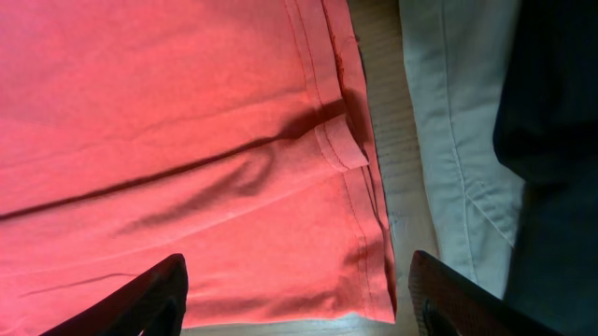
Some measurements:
Query: The point at x=333, y=174 is how far from the camera? A rough figure will do.
Result: Roughly 8 inches.
Query: In the actual world, the point at x=333, y=174 is how far from the point at x=505, y=74? A rough figure will do.
Result: Around 4 inches, point to point.
Query: nearer the camera? the point at x=579, y=52 or the point at x=212, y=193
Result: The point at x=579, y=52.
Query: how far away is the point at x=505, y=74 from the camera in this shot
A rough figure will do.
Result: Estimated at 5 inches.
Query: Let me know whether the point at x=423, y=320 is farther from the camera than 2.5 inches. (yes/no)
Result: yes
Query: What's the depth of the point at x=266, y=70 in this frame? A rough figure will do.
Result: About 7 inches from the camera.
Query: What's the range from the camera to the point at x=432, y=148? A rough figure will do.
Result: I'd estimate 7 inches.
